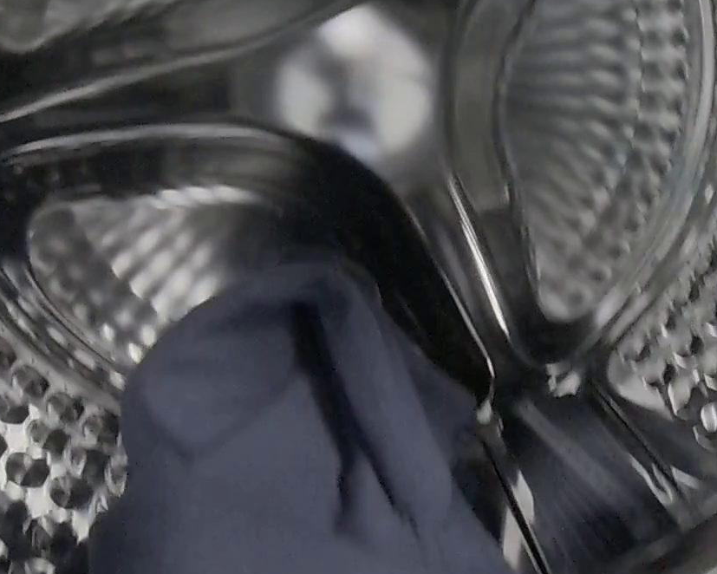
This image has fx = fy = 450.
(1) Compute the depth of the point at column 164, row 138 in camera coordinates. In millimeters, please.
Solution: 239 millimeters
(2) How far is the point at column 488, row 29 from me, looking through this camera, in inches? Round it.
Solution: 9 inches
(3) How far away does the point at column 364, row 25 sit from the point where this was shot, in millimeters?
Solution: 215 millimeters
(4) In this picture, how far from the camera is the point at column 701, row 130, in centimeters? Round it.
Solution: 27 centimeters
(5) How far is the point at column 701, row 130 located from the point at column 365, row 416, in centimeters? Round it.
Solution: 32 centimeters
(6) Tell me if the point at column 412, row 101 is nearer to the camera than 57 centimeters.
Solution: yes
